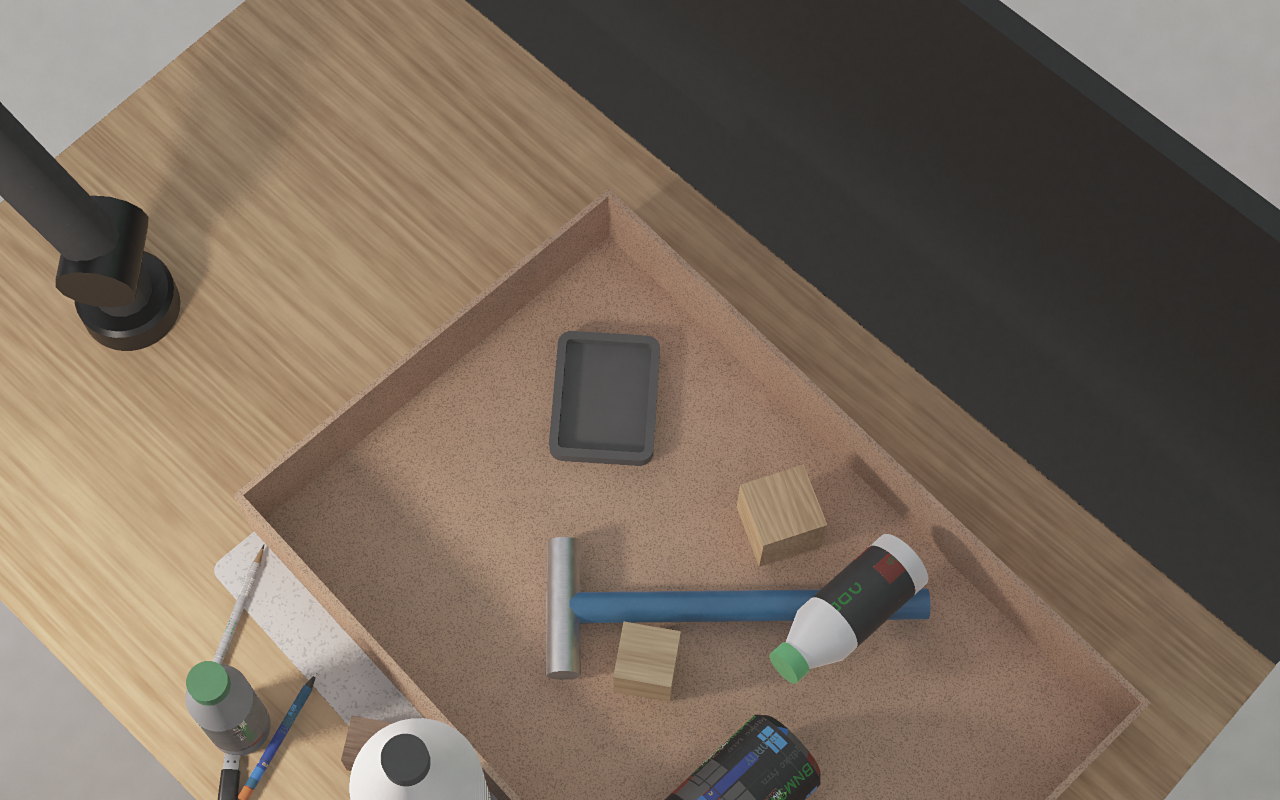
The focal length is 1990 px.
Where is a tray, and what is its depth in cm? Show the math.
Location: (604, 398)
Edges: (553, 394), (656, 401)
Size in the image = √((656 - 553)² + (401 - 394)²) = 103 px
True size ≈ 8.6 cm
Depth = focal length · true size / size in the image = 1990 · 8.6 / 103 = 166.2 cm
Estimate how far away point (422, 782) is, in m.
1.254
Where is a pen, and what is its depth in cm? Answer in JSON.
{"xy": [277, 740], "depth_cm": 155.0}
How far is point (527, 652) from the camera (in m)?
1.584
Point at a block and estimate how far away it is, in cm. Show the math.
Location: (781, 515)
Edges: (768, 476), (794, 555)
Size in the image = √((794 - 768)² + (555 - 476)²) = 83 px
True size ≈ 6.8 cm
Depth = focal length · true size / size in the image = 1990 · 6.8 / 83 = 163.0 cm
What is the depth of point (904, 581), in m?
1.539
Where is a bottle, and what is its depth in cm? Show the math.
Location: (850, 607)
Edges: (779, 672), (912, 551)
Size in the image = √((912 - 779)² + (672 - 551)²) = 180 px
True size ≈ 14.1 cm
Depth = focal length · true size / size in the image = 1990 · 14.1 / 180 = 155.9 cm
